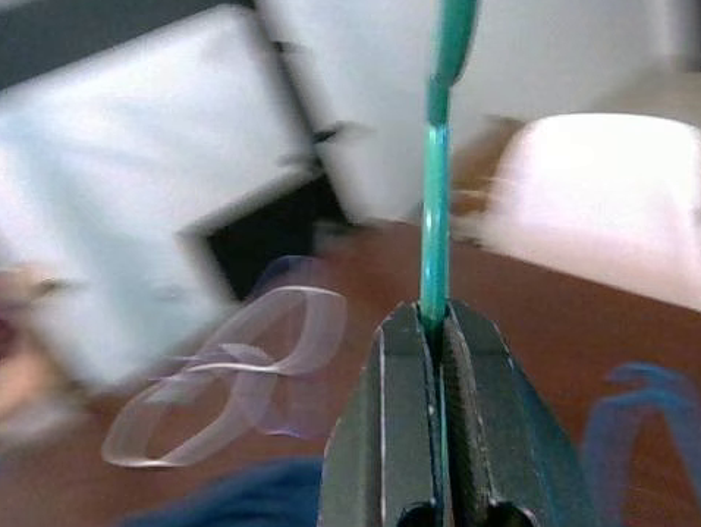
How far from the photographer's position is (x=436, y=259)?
0.104 metres

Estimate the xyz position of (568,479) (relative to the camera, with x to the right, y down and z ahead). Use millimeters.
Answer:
(26, 25, 69)

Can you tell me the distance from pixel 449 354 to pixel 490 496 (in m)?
0.028

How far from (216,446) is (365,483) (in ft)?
1.714

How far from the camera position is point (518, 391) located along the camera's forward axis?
8.0 cm

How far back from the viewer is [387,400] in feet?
0.259

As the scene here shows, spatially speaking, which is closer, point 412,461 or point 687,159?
point 412,461

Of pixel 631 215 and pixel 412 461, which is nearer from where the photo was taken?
pixel 412 461

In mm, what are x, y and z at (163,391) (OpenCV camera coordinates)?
(-212, 144, 684)

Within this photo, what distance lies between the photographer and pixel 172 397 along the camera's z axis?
2.175 ft

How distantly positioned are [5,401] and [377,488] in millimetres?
969

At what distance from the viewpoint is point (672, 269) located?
1.904 feet

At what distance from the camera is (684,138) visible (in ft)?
1.906

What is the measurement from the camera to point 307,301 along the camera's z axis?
2.399ft

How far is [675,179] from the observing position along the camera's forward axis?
57.3cm

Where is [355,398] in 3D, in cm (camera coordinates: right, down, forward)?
(0.1, 1.9, 8.6)

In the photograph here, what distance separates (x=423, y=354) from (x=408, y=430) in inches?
0.60

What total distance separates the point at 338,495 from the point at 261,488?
17.39 inches

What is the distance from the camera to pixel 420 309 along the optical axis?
3.98 inches
